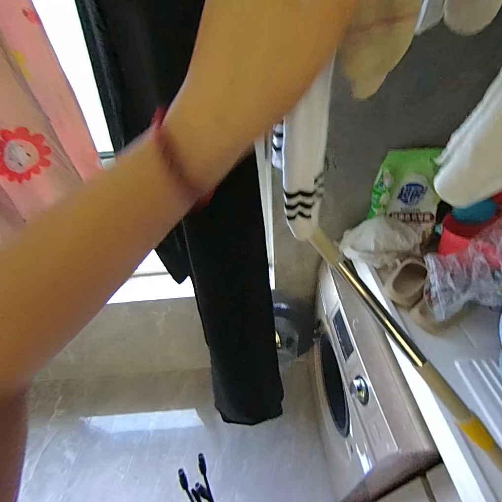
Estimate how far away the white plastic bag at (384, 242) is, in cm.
85.2
